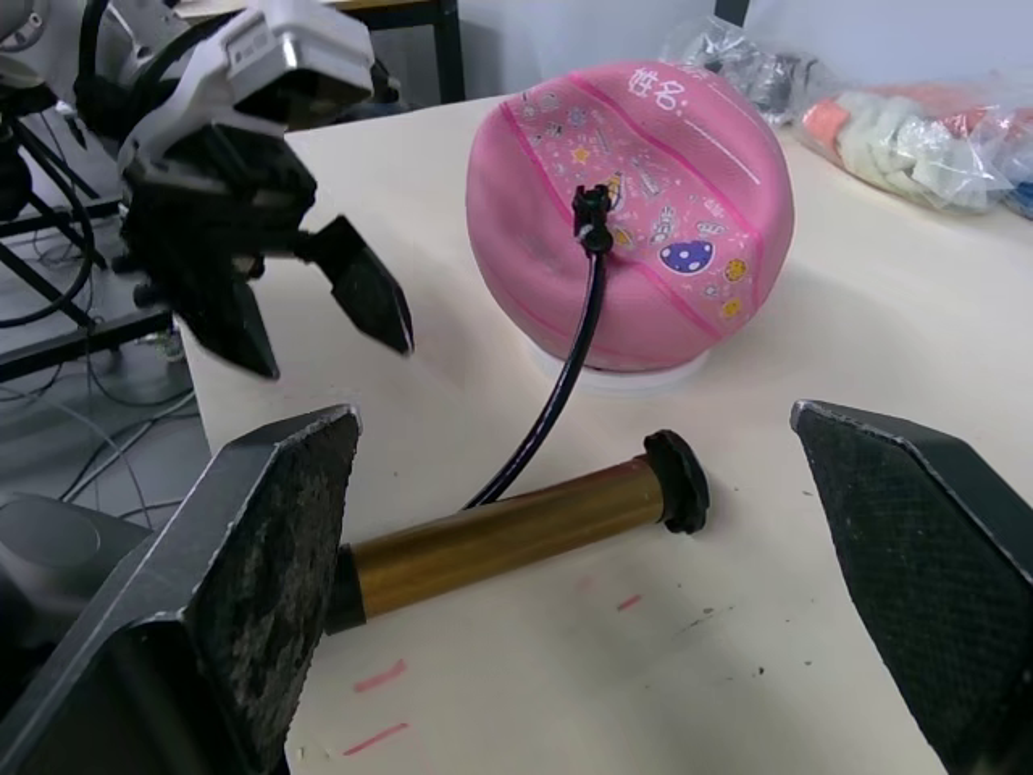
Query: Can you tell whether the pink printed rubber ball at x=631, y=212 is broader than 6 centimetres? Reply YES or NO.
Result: YES
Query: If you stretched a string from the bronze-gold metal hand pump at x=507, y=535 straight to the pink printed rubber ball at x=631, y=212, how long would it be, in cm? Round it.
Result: Approximately 16 centimetres.
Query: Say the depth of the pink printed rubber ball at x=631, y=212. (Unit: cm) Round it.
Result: Its depth is about 30 centimetres.
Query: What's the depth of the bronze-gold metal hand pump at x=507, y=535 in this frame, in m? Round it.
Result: The camera is 0.24 metres from the bronze-gold metal hand pump at x=507, y=535.
